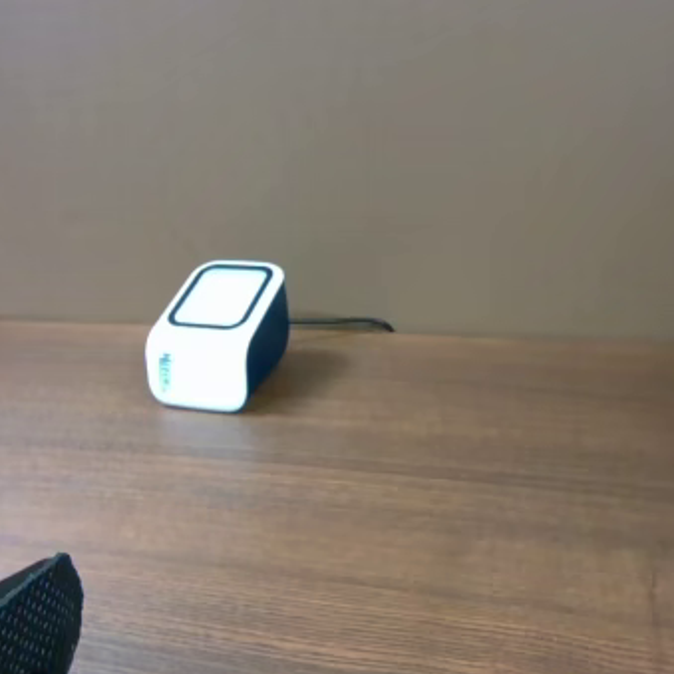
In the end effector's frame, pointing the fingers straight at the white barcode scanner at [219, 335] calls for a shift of 13.6 cm left and 12.2 cm down.
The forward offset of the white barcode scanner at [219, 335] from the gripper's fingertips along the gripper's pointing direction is 38.8 cm.
